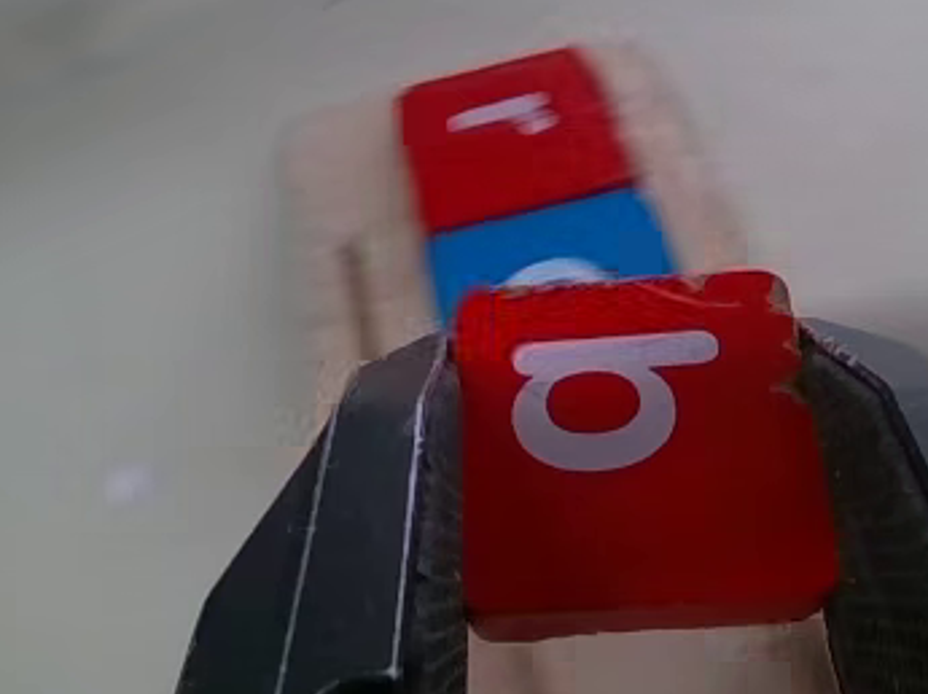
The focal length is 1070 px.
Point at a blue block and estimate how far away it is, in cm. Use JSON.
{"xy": [601, 235], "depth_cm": 14.7}
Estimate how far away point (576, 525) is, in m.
0.088
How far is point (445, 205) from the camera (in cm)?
15.4
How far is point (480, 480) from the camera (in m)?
0.092
